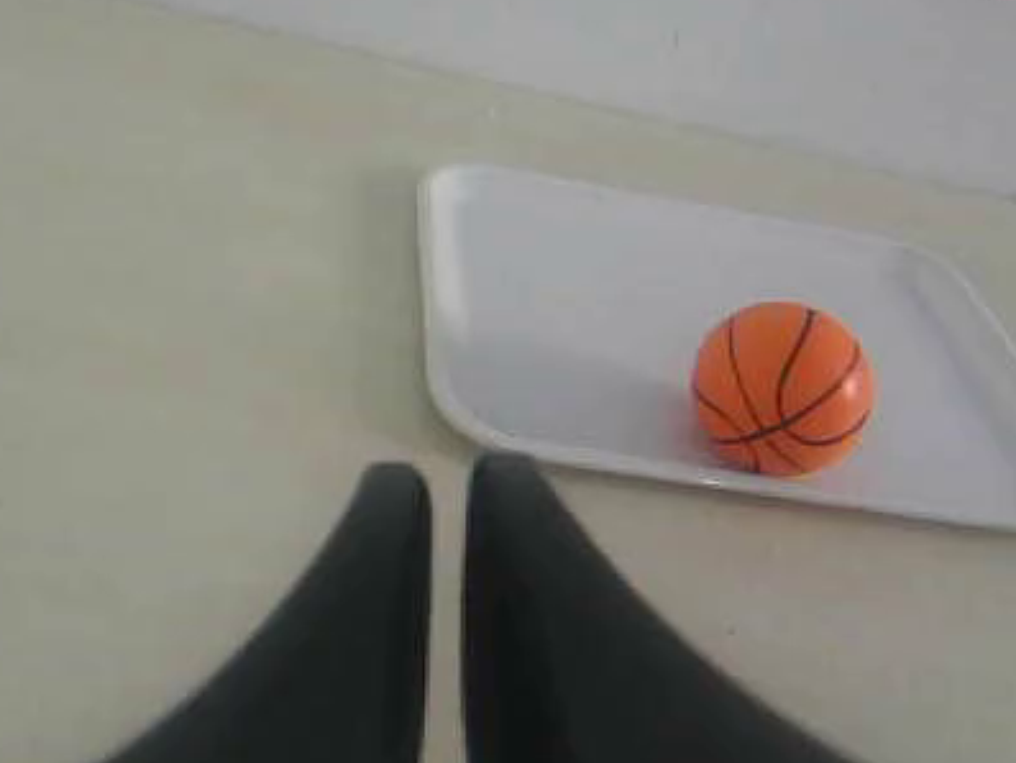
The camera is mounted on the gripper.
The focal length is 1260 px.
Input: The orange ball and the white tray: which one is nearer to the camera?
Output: The orange ball.
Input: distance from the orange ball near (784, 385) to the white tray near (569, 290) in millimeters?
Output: ~124 mm.
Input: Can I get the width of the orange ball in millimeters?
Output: ~59 mm.
